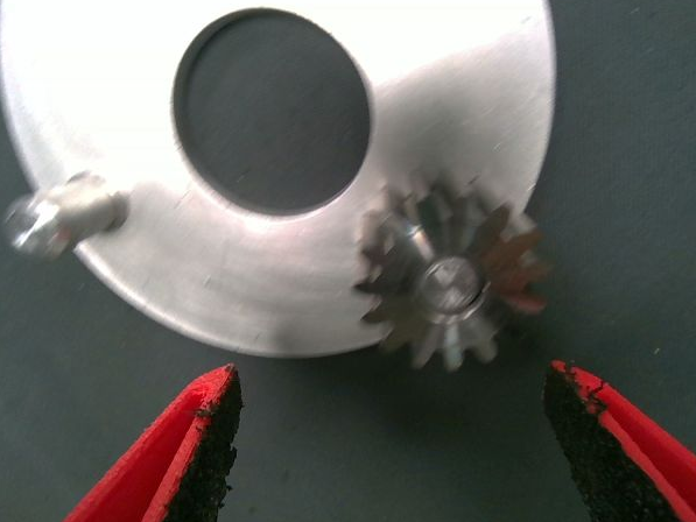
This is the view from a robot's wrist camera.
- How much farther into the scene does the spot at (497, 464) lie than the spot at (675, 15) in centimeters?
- 4.9 cm
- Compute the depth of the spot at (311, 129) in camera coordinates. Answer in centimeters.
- 11.7 cm
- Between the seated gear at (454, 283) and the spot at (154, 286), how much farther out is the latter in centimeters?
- 3.6 cm
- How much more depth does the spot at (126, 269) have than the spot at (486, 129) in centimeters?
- 2.0 cm
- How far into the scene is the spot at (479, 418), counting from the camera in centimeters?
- 14.7 cm
